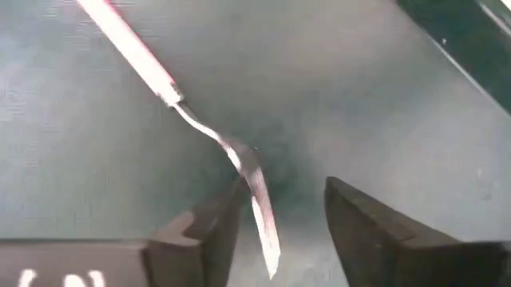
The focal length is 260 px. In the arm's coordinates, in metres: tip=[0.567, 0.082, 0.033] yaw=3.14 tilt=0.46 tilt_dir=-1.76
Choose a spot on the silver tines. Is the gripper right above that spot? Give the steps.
Silver tines: pixel (257, 185)
Spot straight below the gripper: (275, 186)
Offset right in the picture ≈ -0.009 m
Offset up in the picture ≈ 0.001 m
Picture right, in the arm's axes = (cos(yaw), sin(yaw)) = (cos(3.14), sin(3.14)) = (-1.000, 0.002)
Picture up, in the arm's axes = (-sin(yaw), cos(yaw)) = (-0.002, -1.000)
Move = offset right × picture right + offset up × picture up = -0.009 × (-1.000, 0.002) + 0.001 × (-0.002, -1.000) = (0.009, -0.001) m
Target = tip + move = (0.567, 0.082) + (0.009, -0.001) = (0.576, 0.081) m
Distance to move = √(0.009² + (-0.001)²) = 0.009 m
Lined up (within 0.02 m)? 0.009 < 0.02, so yes
